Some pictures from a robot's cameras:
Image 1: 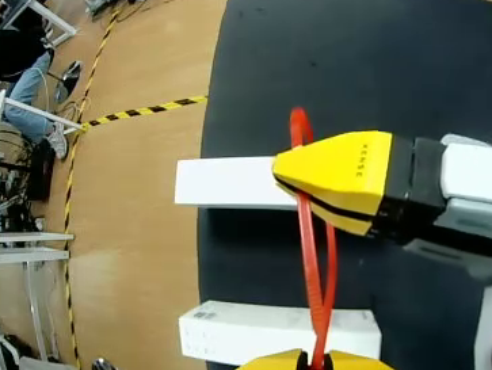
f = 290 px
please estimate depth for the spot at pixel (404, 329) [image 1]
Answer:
0.367 m
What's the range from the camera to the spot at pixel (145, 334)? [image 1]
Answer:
1.386 m
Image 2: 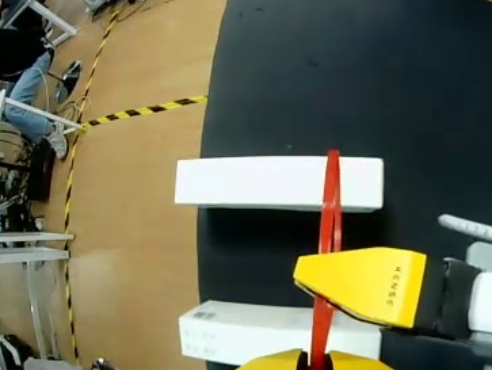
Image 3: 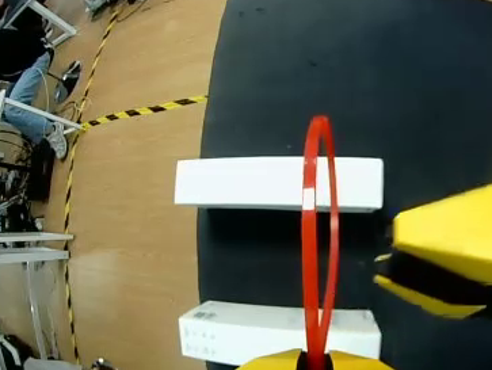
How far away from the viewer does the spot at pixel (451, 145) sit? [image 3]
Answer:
0.391 m
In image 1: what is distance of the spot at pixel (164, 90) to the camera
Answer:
1.572 m
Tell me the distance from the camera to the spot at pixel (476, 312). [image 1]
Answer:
0.328 m
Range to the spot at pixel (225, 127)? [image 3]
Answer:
0.518 m
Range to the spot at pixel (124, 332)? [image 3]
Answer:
1.440 m
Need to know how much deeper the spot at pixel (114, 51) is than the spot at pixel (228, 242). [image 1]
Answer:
1.354 m
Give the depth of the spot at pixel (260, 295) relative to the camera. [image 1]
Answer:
0.451 m
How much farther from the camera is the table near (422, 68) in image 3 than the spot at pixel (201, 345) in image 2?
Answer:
0.070 m
